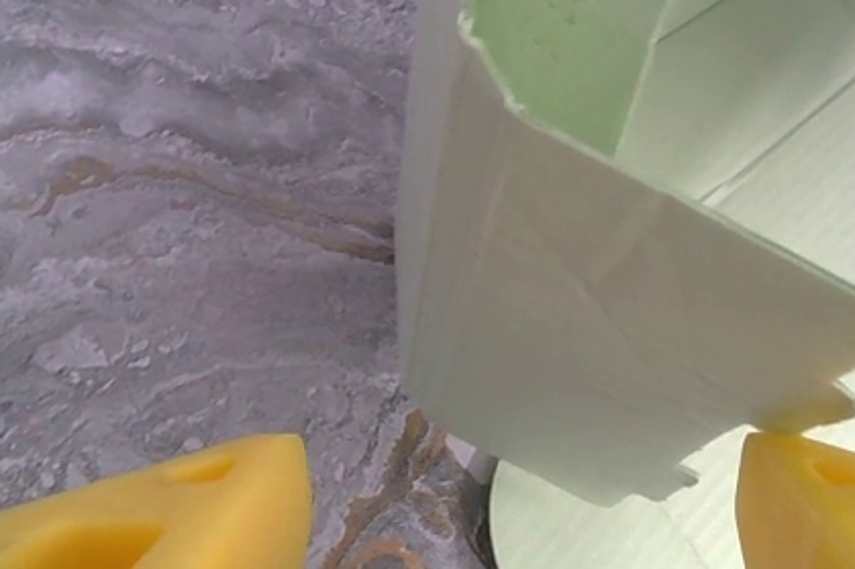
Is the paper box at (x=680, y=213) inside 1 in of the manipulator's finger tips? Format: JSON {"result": false}
